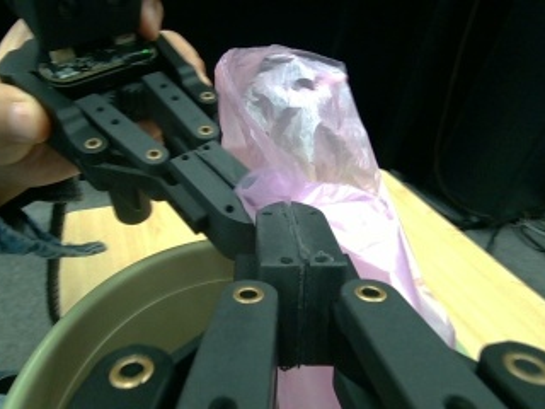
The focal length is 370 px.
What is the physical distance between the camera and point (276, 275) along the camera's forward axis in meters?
0.076

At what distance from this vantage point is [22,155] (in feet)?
0.641

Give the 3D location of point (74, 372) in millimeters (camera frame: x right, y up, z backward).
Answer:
(-99, -84, -178)

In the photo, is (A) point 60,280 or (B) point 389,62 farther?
(B) point 389,62

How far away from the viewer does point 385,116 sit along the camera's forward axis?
5.431ft

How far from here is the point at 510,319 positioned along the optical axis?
1.589 feet

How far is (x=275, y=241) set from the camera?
0.085 m

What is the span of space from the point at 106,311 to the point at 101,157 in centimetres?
10.3

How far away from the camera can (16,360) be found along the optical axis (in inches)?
39.83

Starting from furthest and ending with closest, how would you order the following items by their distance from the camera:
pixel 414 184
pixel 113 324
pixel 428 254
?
1. pixel 414 184
2. pixel 428 254
3. pixel 113 324

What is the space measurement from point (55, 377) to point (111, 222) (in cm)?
38.7

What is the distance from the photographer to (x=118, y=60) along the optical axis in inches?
6.04

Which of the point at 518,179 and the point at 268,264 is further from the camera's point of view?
the point at 518,179

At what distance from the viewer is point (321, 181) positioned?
129 millimetres

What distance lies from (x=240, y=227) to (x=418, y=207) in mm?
613

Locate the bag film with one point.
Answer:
(338, 171)

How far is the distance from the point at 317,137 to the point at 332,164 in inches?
0.43

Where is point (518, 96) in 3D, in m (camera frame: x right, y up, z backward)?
(0.886, 0.390, -1.370)
